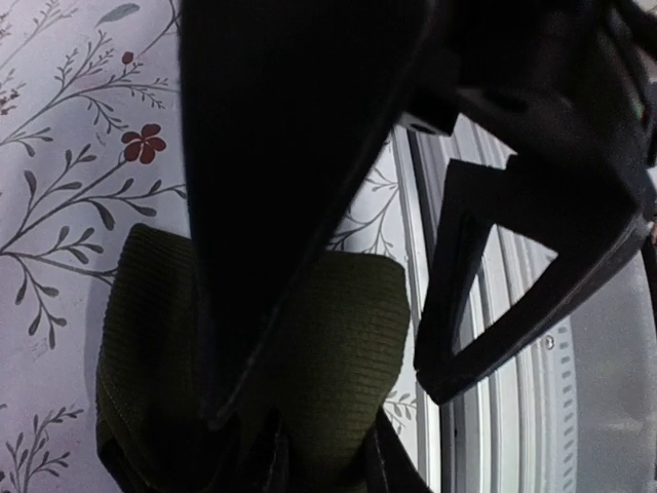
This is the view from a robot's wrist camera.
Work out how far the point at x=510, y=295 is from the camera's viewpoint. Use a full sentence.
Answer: The depth of the point at x=510, y=295 is 0.195 meters.
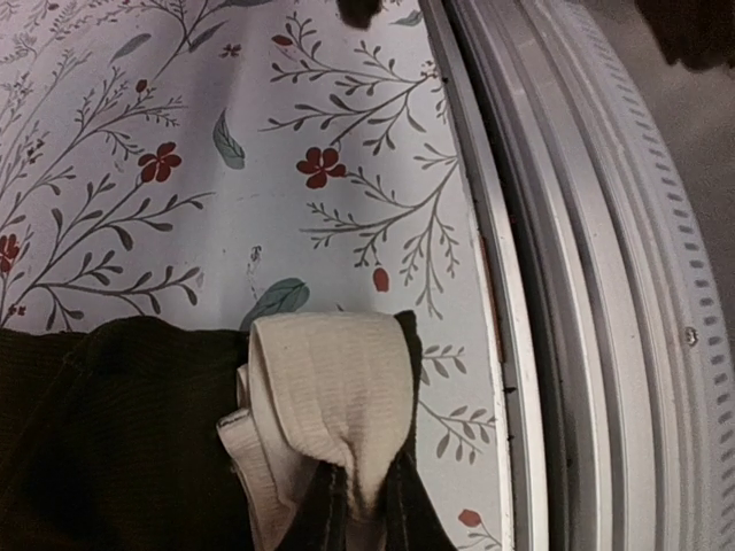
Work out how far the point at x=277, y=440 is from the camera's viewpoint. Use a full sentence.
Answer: The depth of the point at x=277, y=440 is 0.085 meters.
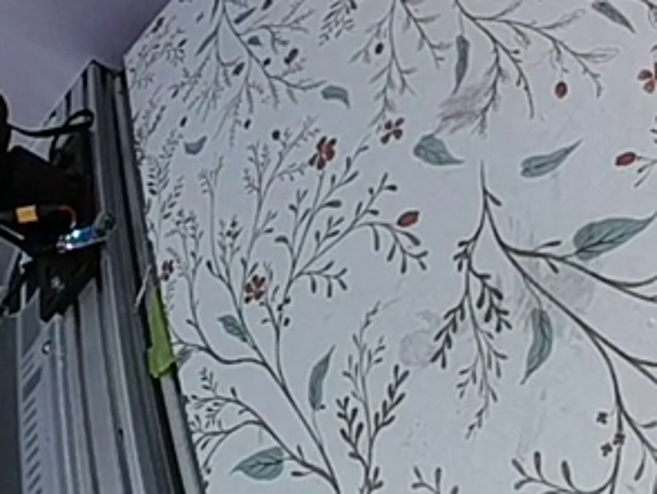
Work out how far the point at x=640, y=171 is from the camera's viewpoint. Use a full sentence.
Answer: The depth of the point at x=640, y=171 is 0.252 meters.
